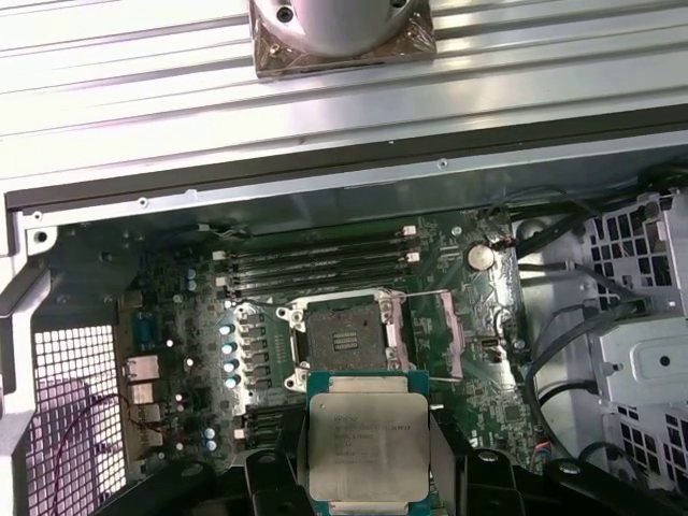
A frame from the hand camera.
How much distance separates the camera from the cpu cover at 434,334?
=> 33.4 cm
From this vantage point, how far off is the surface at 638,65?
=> 36.6 cm
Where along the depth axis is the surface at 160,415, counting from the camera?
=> 31.9 cm
